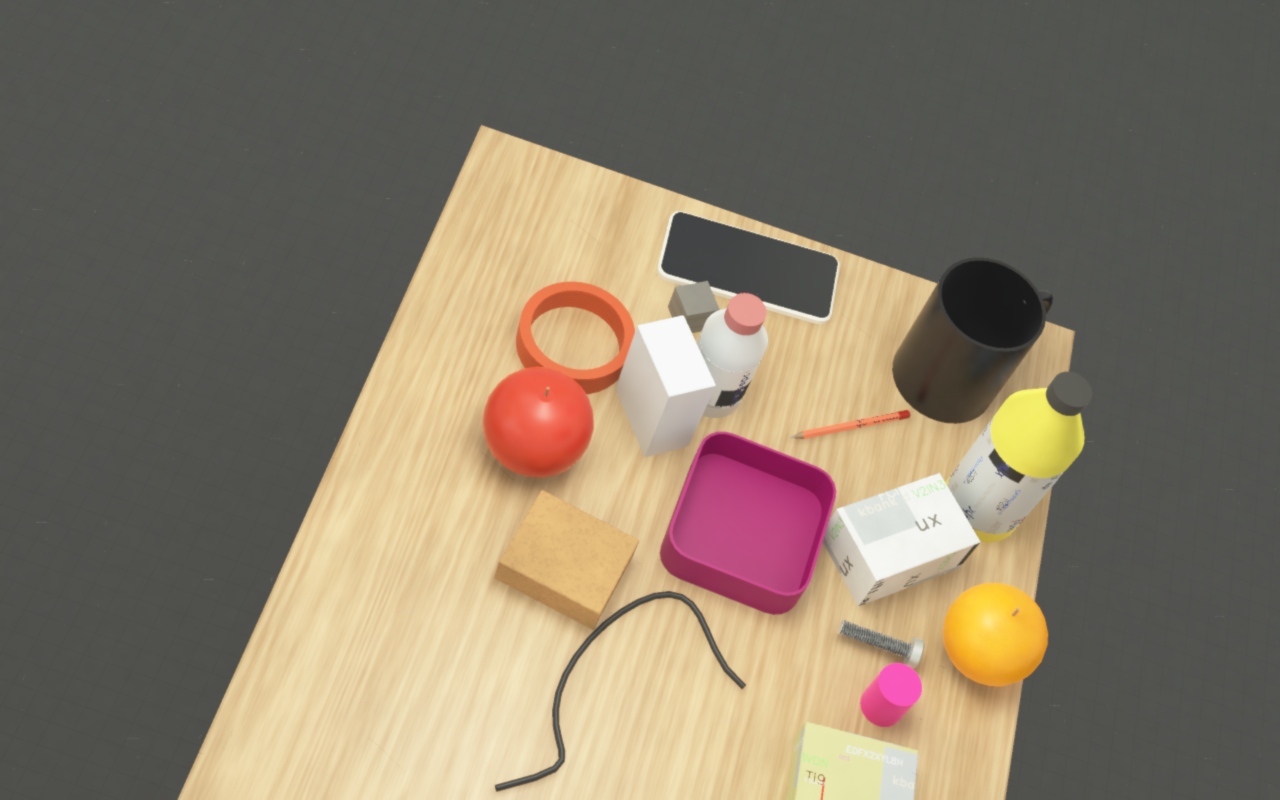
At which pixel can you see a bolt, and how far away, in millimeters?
(885,642), 1227 millimeters

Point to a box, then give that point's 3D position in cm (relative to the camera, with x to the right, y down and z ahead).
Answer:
[566,559], at (-5.4, 11.6, 119.7)

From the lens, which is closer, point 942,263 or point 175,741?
point 175,741

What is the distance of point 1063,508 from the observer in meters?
2.44

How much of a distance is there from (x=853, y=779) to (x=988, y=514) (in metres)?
0.25

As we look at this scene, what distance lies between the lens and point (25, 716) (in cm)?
197.8

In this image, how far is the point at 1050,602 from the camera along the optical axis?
2347mm

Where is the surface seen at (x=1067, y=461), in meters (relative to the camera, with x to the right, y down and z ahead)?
(0.315, 0.045, 1.210)

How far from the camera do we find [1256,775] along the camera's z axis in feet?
7.44

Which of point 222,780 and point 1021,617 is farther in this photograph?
point 1021,617

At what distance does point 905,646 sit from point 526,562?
0.29 metres

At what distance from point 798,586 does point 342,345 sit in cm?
123.4

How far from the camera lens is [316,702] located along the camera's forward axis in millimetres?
1134

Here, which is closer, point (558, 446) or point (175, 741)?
point (558, 446)

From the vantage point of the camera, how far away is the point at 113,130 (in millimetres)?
2454

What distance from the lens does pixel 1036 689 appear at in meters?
2.27

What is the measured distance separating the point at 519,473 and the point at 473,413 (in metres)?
0.08

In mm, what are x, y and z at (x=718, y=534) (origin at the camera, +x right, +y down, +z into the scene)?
(60, 103, 1263)

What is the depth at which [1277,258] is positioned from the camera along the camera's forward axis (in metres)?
2.79
